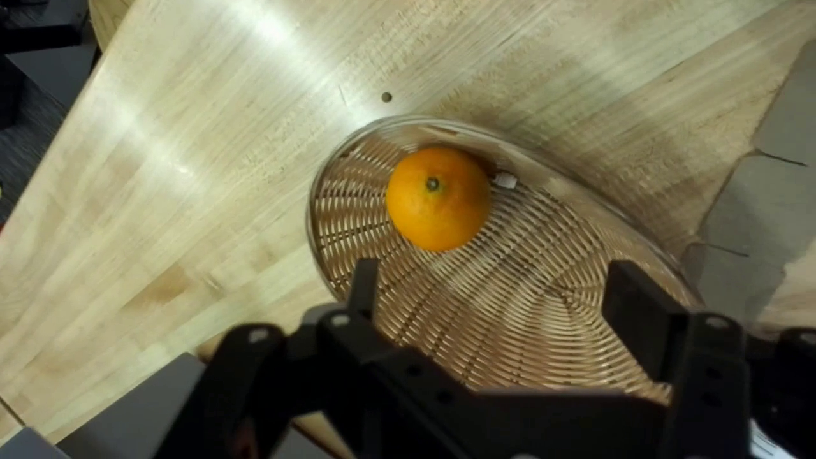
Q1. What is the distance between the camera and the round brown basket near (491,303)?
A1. approx. 302 mm

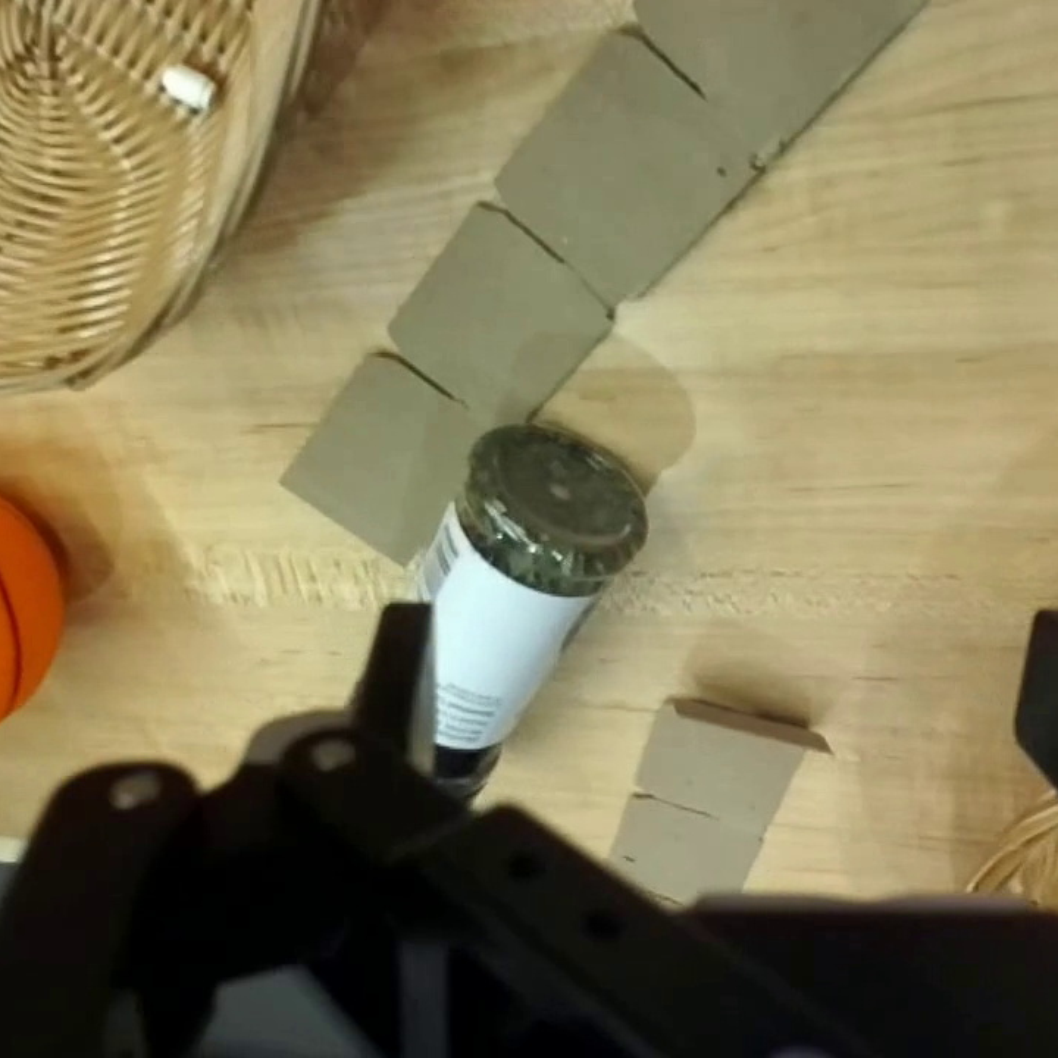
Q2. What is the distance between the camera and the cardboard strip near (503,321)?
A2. approx. 273 mm

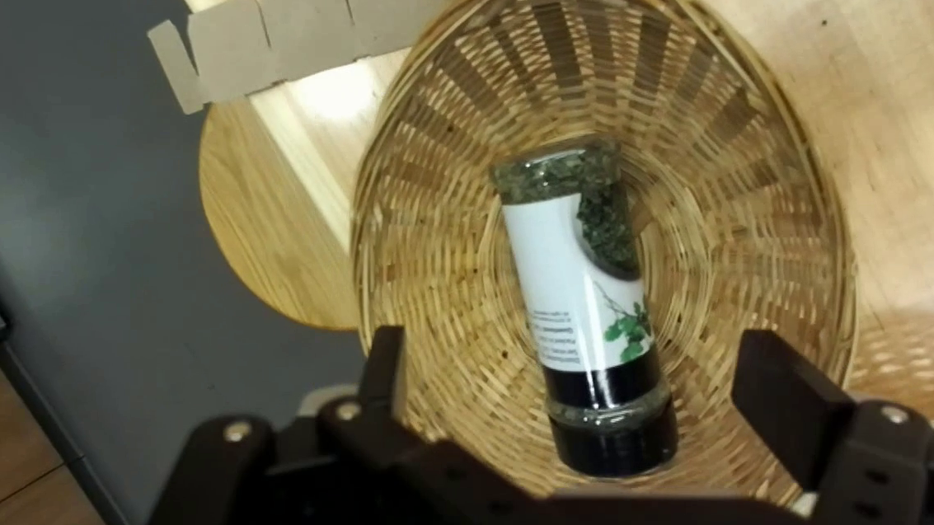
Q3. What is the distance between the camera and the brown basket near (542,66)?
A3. approx. 223 mm

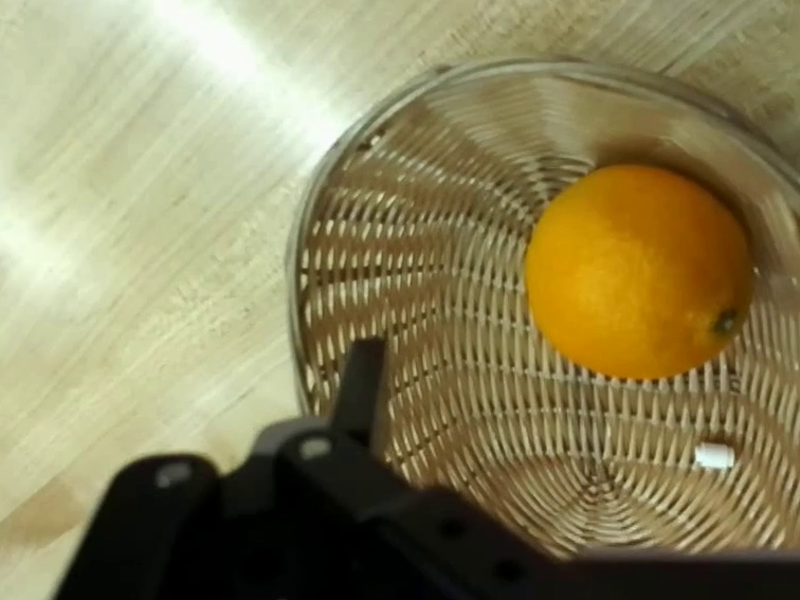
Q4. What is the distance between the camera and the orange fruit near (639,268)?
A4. approx. 186 mm

